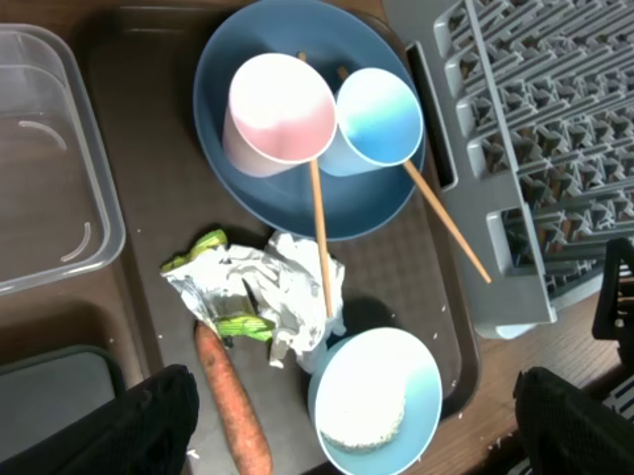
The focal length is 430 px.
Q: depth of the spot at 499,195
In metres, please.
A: Approximately 0.379 m.
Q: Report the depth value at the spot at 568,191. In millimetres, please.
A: 510 mm or so.
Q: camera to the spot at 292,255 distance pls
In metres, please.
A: The camera is 0.347 m from the spot at 292,255.
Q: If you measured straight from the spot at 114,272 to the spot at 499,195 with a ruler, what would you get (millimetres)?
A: Approximately 324 mm.
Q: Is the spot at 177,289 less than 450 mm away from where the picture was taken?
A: yep
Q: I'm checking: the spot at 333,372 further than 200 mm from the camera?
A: yep
